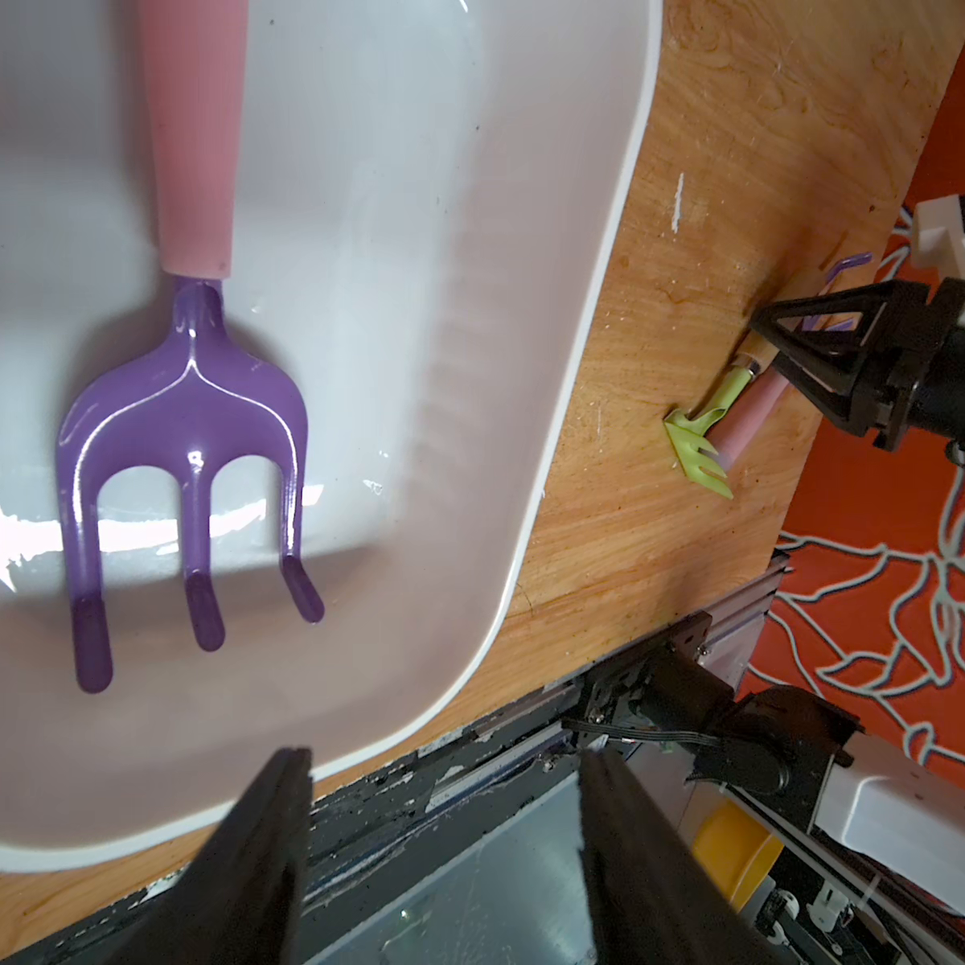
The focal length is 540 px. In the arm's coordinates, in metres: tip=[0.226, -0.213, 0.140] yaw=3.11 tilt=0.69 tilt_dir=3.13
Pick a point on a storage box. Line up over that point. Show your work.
Storage box: pixel (452, 251)
Where the gripper would land: (210, 505)
Error right in the picture ≈ 0.100 m
Error up in the picture ≈ 0.067 m
Picture right, in the arm's axes = (cos(yaw), sin(yaw)) = (cos(3.11), sin(3.11)) = (-1.000, 0.032)
Picture up, in the arm's axes = (-sin(yaw), cos(yaw)) = (-0.032, -1.000)
Move = error right · picture right + error up · picture up = 0.100 · (-1.000, 0.032) + 0.067 · (-0.032, -1.000) = (-0.102, -0.064) m
New position = tip + move = (0.226, -0.213) + (-0.102, -0.064) = (0.124, -0.277) m
Distance to move = √((-0.102)² + (-0.064)²) = 0.120 m
Lined up before moving (within 0.02 m)? 0.120 ≥ 0.02, so no
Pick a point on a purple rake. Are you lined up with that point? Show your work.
Purple rake: pixel (184, 417)
Where the gripper would land: (210, 505)
Error right in the picture ≈ -0.003 m
Error up in the picture ≈ 0.031 m
Picture right, in the arm's axes = (cos(yaw), sin(yaw)) = (cos(3.11), sin(3.11)) = (-1.000, 0.032)
Picture up, in the arm's axes = (-sin(yaw), cos(yaw)) = (-0.032, -1.000)
Move = error right · picture right + error up · picture up = -0.003 · (-1.000, 0.032) + 0.031 · (-0.032, -1.000) = (0.002, -0.031) m
New position = tip + move = (0.226, -0.213) + (0.002, -0.031) = (0.228, -0.244) m
Distance to move = √(0.002² + (-0.031)²) = 0.031 m
Lined up (within 0.02 m)? 0.031 ≥ 0.02, so no
